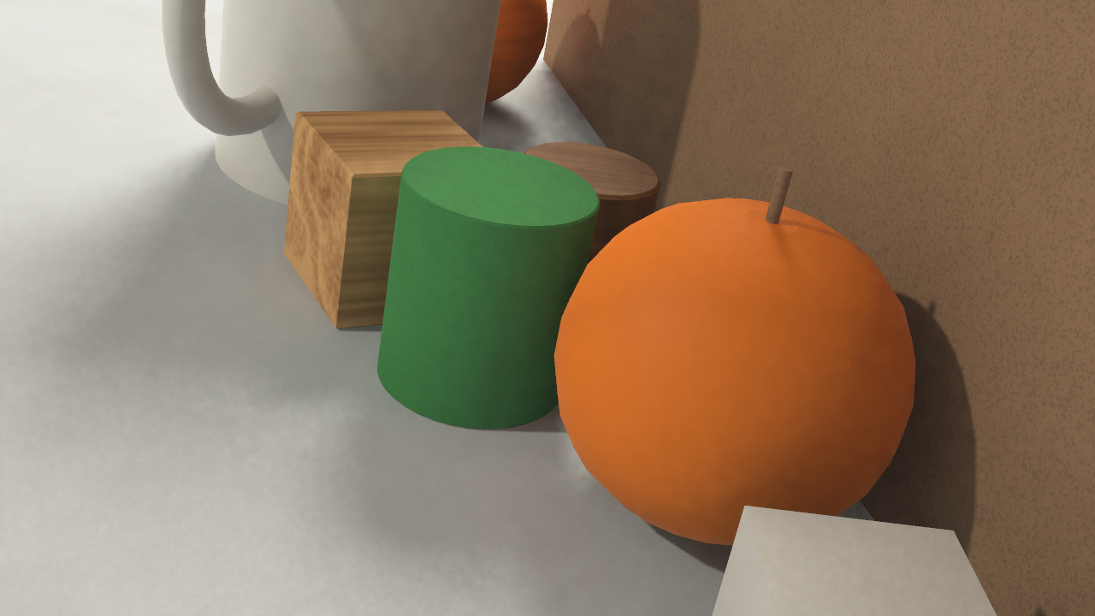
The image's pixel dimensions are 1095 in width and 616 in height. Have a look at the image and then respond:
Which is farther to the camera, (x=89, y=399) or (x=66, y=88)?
(x=66, y=88)

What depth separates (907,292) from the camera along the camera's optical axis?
25.3 centimetres

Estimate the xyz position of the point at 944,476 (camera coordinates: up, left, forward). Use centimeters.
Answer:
(-3.2, -7.5, 23.9)

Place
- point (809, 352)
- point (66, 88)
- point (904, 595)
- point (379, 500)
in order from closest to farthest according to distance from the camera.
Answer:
point (904, 595), point (809, 352), point (379, 500), point (66, 88)

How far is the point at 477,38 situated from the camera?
1.138 feet

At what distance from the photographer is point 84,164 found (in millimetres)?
350

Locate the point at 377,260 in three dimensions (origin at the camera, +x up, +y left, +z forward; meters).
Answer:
(0.011, 0.039, 0.289)

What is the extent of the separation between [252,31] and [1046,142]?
207mm

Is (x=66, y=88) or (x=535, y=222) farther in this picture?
(x=66, y=88)

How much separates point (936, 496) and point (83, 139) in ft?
0.84

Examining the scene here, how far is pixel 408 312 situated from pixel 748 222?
2.94 inches

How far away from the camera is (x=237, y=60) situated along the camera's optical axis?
343mm

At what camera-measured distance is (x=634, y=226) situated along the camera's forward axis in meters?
0.24

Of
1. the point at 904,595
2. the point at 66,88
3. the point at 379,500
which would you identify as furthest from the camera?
the point at 66,88

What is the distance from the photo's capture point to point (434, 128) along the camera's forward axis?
1.016 feet

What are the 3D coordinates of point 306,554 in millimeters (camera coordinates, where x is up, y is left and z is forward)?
(-43, 42, 222)

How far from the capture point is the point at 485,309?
0.830ft

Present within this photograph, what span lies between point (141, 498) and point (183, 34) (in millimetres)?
122

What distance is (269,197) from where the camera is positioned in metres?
0.35

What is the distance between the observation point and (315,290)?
30.3cm

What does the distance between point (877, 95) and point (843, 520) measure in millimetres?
106

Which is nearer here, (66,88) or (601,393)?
(601,393)
